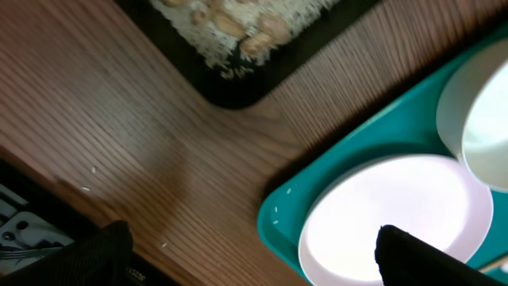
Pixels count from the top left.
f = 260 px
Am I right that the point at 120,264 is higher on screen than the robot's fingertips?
no
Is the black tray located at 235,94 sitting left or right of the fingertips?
left
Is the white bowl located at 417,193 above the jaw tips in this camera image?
yes
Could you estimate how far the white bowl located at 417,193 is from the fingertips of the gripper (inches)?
approx. 8.8in
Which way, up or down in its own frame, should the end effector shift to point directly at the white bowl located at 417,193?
down
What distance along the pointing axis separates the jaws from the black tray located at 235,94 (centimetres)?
approx. 11.9cm
